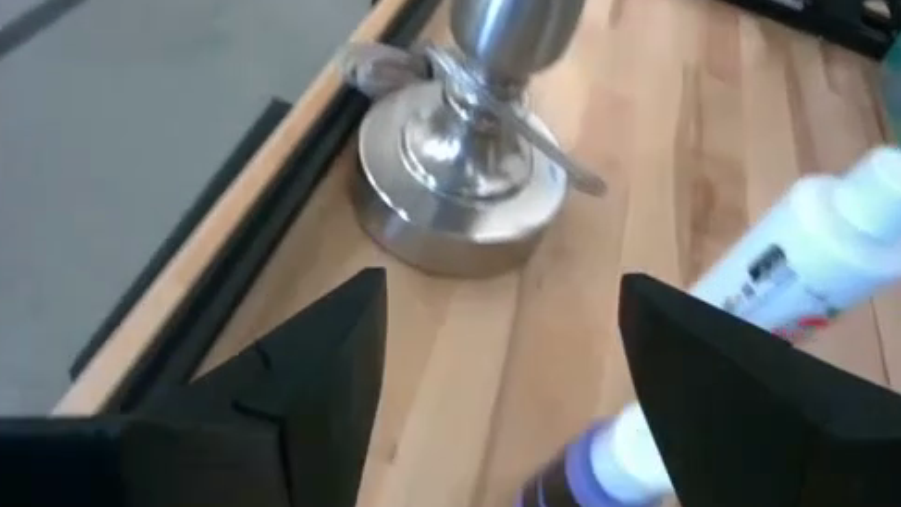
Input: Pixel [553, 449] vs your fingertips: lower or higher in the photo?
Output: lower
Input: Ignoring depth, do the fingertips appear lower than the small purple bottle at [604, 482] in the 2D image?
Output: no
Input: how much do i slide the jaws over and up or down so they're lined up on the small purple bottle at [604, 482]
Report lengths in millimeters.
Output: right by 40 millimetres; down by 103 millimetres
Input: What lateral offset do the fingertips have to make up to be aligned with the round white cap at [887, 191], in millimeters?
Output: right by 140 millimetres
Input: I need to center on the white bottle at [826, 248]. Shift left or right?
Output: right
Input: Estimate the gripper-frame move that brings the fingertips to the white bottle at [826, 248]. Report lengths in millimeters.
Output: right by 127 millimetres; down by 39 millimetres; forward by 102 millimetres
